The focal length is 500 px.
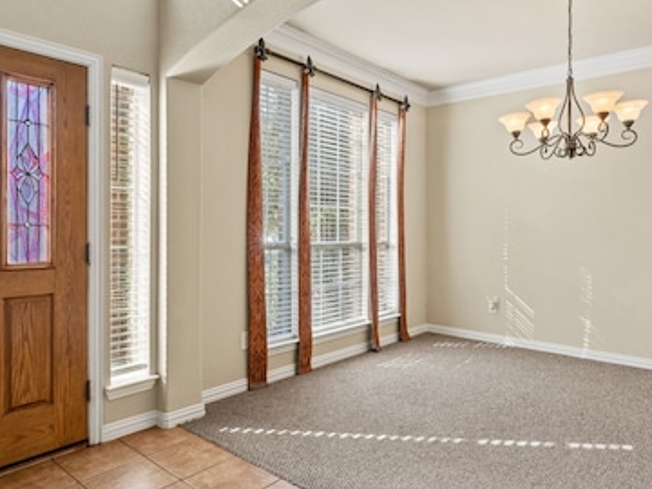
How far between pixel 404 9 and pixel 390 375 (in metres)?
2.77

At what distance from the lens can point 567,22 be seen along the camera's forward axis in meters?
3.80

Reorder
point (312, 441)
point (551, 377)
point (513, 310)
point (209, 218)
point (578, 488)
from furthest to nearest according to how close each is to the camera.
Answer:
point (513, 310), point (551, 377), point (209, 218), point (312, 441), point (578, 488)

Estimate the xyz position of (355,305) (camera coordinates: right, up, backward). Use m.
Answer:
(0.28, -0.59, -4.89)

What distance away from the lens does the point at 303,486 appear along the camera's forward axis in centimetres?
235

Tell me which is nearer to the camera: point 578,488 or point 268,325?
point 578,488

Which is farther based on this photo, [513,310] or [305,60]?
[513,310]

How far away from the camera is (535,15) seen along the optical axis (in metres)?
3.67

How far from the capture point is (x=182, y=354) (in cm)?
306

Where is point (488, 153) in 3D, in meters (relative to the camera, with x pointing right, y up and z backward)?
(1.67, 0.95, -5.35)

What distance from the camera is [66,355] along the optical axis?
8.49 feet

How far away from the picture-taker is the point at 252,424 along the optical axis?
3.06 m

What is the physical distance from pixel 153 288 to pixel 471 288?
363cm

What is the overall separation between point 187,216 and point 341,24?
1906mm

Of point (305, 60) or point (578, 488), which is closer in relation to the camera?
point (578, 488)

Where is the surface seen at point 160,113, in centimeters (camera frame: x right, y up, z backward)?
(-99, 78, -296)

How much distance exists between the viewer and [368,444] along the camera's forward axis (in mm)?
2819

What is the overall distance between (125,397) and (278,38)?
9.04 feet

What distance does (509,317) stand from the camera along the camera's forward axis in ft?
17.2

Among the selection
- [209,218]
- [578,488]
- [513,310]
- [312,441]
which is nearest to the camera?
[578,488]

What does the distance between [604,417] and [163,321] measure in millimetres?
2846

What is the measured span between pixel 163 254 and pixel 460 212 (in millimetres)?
3573

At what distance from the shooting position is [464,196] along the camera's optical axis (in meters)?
5.53
